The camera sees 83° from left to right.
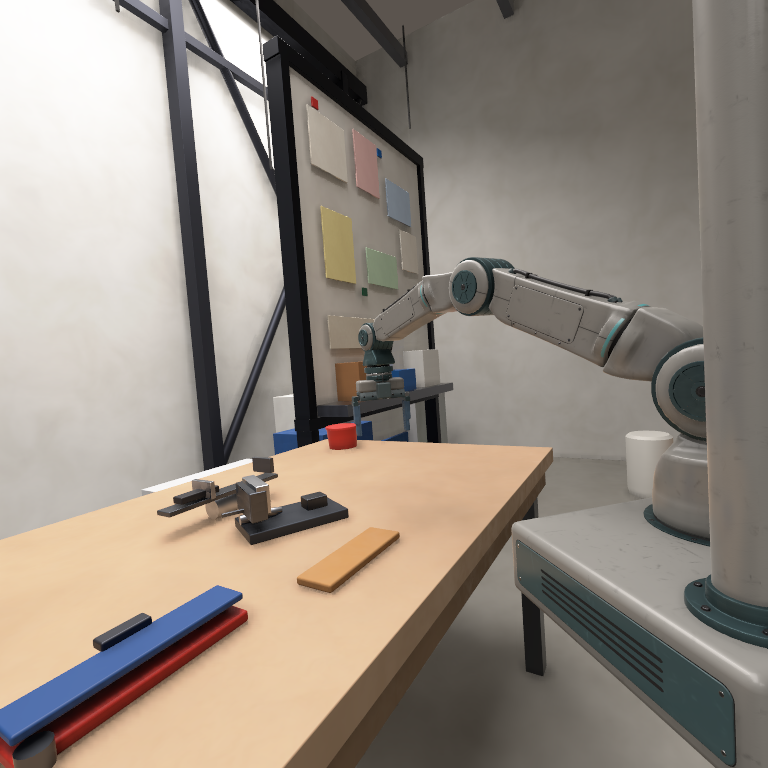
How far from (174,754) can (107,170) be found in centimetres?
330.4

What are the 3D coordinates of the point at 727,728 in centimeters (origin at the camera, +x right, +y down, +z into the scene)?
(23.1, 23.2, 29.0)

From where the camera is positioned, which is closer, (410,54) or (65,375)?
(65,375)

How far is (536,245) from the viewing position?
4.395 metres

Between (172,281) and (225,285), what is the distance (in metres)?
0.466

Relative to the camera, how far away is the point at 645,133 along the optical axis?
3850 mm

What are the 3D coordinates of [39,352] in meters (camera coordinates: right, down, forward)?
(-1.922, -0.176, 2.409)

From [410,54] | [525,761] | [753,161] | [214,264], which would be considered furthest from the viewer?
[410,54]

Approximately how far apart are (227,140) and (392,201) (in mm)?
1670

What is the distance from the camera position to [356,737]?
0.503m

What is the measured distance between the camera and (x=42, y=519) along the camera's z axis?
94.28 inches

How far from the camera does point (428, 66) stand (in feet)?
15.803

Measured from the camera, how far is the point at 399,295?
3052mm

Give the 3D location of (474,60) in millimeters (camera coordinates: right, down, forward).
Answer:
(955, -3412, 4556)

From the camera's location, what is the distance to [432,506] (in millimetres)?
1005

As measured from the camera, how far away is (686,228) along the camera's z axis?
12.324 feet

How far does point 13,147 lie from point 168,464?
2.035 metres

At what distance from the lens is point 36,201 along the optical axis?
242.2cm

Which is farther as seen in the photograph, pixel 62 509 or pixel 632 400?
pixel 632 400

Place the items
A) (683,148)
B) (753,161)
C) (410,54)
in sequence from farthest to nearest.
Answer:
(410,54), (683,148), (753,161)

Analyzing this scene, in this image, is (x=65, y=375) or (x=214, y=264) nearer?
(x=65, y=375)

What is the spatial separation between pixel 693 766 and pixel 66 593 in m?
1.557

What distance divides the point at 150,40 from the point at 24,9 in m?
0.794
